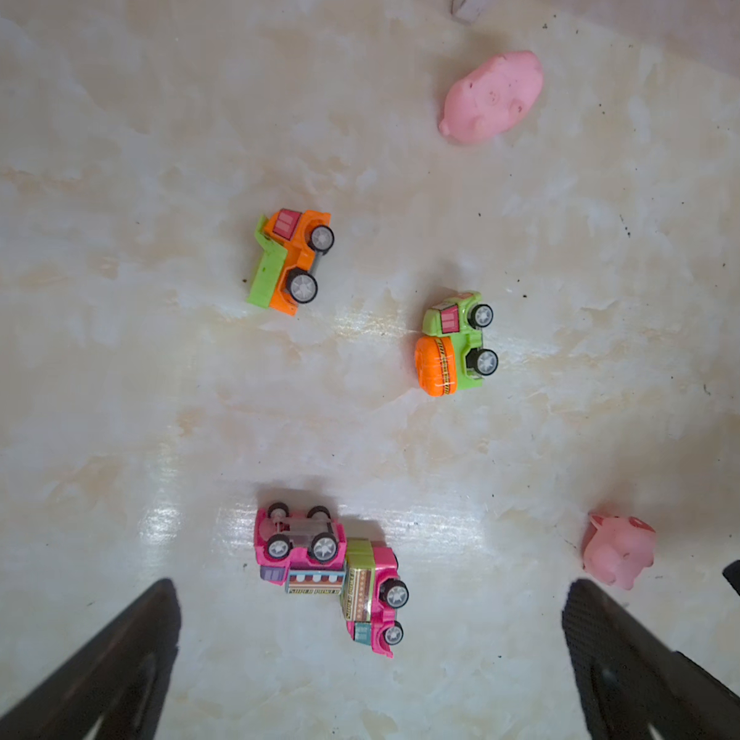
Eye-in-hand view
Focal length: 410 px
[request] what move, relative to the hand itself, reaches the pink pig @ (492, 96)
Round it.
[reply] 6 cm right, 10 cm up, 17 cm forward
